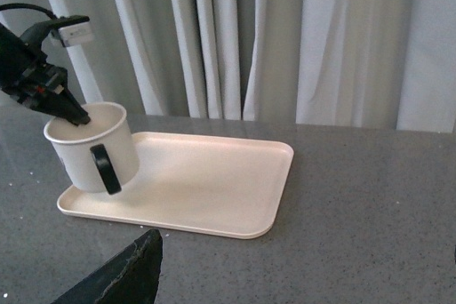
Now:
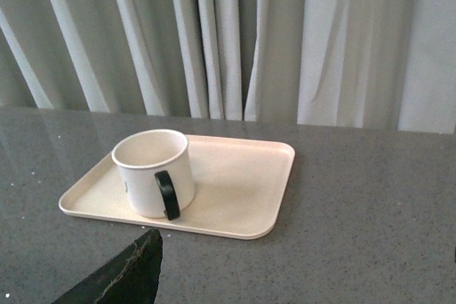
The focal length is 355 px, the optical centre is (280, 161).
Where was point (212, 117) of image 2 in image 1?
[211, 117]
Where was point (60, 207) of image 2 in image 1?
[59, 207]
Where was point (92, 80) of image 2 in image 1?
[91, 80]
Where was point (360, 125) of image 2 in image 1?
[359, 124]
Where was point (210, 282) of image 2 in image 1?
[208, 281]
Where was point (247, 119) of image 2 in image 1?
[246, 118]
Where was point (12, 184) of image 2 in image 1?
[10, 184]
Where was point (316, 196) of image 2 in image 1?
[314, 196]
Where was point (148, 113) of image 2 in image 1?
[147, 113]
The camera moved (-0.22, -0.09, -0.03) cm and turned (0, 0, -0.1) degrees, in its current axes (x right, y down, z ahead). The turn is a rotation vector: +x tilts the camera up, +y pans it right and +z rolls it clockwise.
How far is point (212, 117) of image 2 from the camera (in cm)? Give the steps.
Match in image 1: (211, 117)
Lens distortion: small
Without the rotation = (211, 117) rotated by (0, 0, 0.1) degrees = (211, 117)
Shift in x = 211 - 212 = -1 px, too small to triangulate
Depth by eye ~ 72.9 cm
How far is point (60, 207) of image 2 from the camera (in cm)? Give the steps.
Match in image 1: (59, 207)
Lens distortion: small
Without the rotation = (59, 207) rotated by (0, 0, 0.1) degrees = (59, 207)
Shift in x = 59 - 60 = -1 px, too small to triangulate
Depth by eye ~ 48.3 cm
